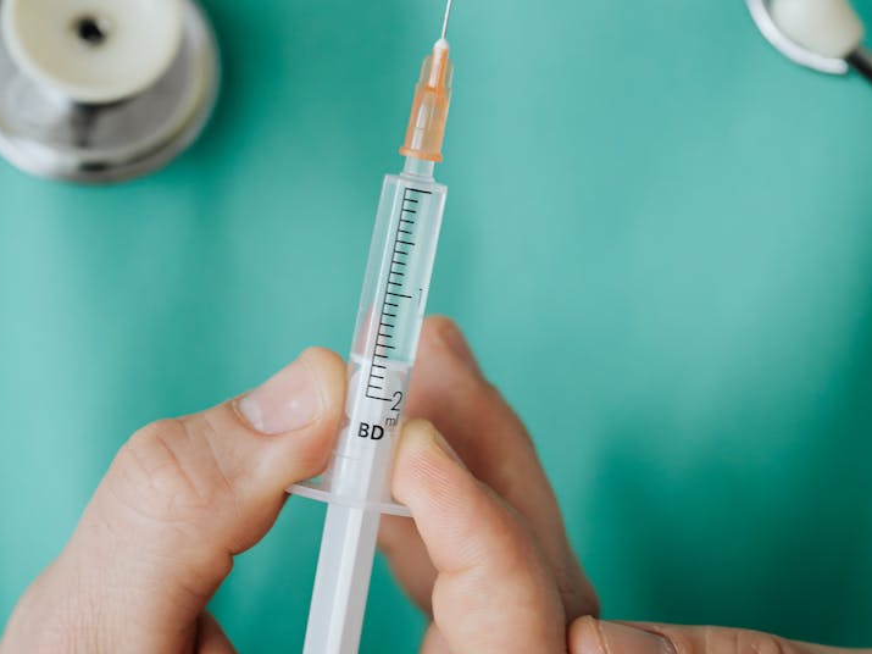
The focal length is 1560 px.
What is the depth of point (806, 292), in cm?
34.3
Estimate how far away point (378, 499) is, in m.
0.271
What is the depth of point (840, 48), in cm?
31.3
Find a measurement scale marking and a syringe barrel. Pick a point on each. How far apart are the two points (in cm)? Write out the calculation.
Measurement scale marking: at (394, 293), depth: about 27.1 cm
Syringe barrel: at (387, 333), depth: about 27.2 cm
Gap in the image plane: about 0.7 cm
Depth gap = 27.2 - 27.1 = 0.1 cm
Total distance = sqrt(gap in the image plane^2 + depth gap^2) = sqrt(0.7^2 + 0.1^2) = 0.7 cm
